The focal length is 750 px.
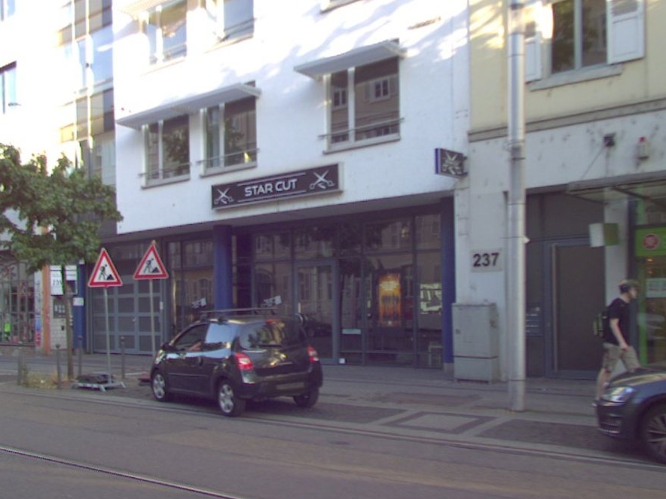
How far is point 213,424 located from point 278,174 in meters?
8.28

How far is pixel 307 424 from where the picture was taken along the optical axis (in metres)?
10.6

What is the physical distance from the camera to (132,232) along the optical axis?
20782 mm

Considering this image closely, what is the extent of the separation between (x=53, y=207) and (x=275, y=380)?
696cm

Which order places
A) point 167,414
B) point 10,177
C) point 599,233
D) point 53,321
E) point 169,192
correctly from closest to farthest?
point 167,414
point 599,233
point 10,177
point 169,192
point 53,321

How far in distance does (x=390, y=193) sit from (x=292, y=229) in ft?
13.2

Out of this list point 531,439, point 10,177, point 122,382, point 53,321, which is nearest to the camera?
point 531,439

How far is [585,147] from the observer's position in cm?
1338

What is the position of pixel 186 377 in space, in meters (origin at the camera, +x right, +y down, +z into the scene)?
(-2.37, 2.01, 11.84)

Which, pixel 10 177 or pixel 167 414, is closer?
pixel 167 414

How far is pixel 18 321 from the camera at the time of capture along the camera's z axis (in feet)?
82.2

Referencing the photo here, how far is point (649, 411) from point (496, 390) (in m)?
5.50

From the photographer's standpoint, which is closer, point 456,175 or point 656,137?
point 656,137

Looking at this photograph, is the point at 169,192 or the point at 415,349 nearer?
the point at 415,349

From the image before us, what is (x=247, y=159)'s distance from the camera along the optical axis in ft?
69.0

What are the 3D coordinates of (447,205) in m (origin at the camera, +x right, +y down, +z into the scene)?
(2.33, -0.87, 15.86)

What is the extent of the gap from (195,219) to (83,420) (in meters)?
9.27

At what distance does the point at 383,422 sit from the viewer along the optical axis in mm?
10493

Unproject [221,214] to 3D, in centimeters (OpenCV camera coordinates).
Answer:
(-282, -85, 1870)

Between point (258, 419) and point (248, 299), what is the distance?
9627mm

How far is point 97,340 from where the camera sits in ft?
80.6

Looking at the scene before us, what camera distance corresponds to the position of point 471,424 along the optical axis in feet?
33.3

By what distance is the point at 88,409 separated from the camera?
1212 cm
